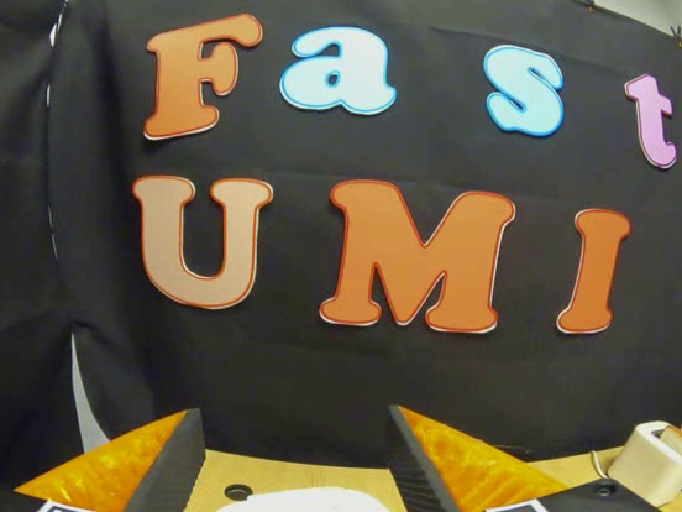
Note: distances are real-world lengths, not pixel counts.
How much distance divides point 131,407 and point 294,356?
20.00 inches

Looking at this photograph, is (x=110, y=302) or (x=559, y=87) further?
(x=110, y=302)

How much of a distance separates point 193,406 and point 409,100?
35.38 inches

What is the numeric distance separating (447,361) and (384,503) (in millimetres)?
358

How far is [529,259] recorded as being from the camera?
0.744 meters

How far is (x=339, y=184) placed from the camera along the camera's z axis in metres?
0.738

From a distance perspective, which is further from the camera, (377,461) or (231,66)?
(377,461)

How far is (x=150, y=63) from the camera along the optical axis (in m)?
0.717

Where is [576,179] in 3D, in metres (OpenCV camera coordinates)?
(0.510, -0.180, 0.726)

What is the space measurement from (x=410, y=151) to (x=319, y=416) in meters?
0.652

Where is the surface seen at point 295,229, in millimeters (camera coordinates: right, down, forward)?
(-86, -58, 750)

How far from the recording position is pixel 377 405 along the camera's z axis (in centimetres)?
79.1

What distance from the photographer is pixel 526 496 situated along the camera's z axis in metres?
0.083

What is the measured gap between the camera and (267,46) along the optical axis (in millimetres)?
715

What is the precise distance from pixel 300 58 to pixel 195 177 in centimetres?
35.7

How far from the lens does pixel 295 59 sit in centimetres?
71.8

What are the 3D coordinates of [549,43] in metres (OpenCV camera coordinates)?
(0.505, -0.546, 0.699)

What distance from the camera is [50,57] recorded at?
0.683 meters

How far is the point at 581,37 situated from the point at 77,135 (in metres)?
1.261

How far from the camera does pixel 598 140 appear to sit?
0.716 m
